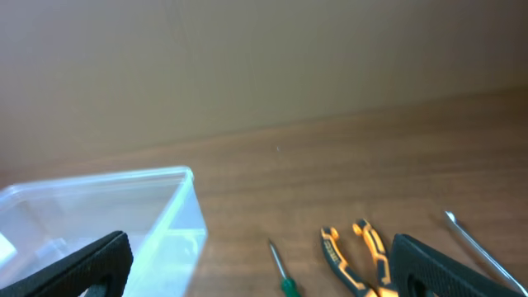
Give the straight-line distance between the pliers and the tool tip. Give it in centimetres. 23 cm
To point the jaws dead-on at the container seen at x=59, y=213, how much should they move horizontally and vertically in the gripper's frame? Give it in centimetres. left 31 cm, then down 18 cm
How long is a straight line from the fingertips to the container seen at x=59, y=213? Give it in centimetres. 43 cm
